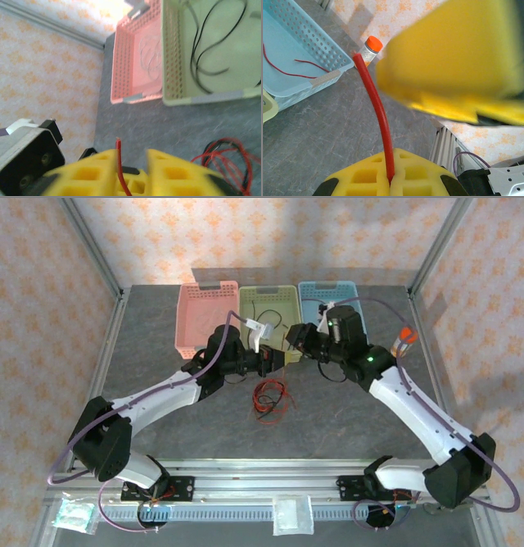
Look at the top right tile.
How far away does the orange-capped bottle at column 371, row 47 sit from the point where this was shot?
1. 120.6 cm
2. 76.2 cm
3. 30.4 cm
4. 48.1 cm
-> 4.
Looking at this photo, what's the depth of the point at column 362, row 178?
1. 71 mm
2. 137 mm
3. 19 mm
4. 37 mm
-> 1.
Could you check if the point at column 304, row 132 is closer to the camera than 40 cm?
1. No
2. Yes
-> 2.
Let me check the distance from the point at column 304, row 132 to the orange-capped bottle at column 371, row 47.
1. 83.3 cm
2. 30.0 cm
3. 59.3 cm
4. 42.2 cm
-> 2.
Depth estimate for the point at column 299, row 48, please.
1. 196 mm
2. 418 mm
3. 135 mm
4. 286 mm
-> 2.
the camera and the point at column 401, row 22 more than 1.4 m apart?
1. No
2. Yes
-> 1.
